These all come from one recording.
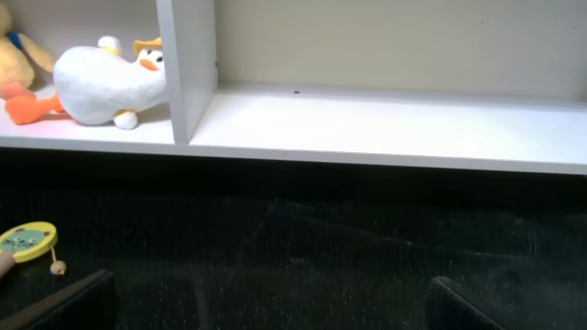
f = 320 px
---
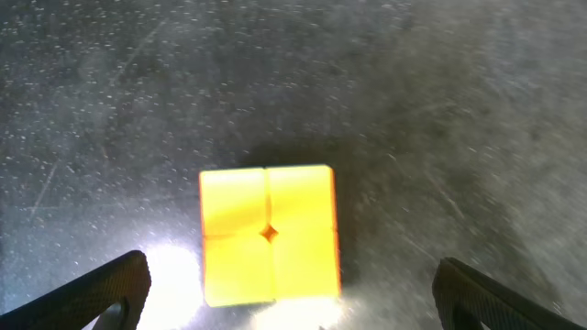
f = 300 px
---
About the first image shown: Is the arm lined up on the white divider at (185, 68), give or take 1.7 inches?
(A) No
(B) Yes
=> (A)
